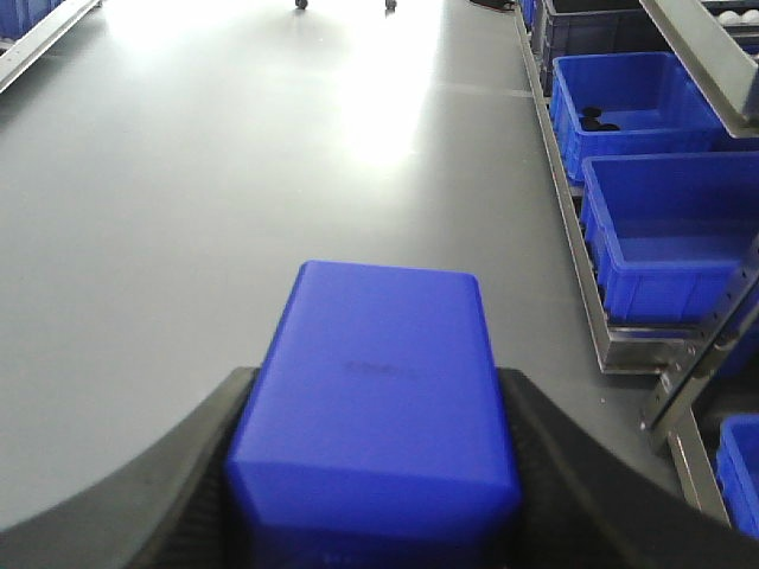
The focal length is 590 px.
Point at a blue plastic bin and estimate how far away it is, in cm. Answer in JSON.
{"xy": [372, 459], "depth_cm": 8.8}
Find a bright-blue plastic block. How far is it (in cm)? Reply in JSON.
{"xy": [670, 219], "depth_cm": 136.3}
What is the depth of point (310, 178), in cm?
182.4
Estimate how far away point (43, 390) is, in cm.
123.4
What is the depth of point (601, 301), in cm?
121.1
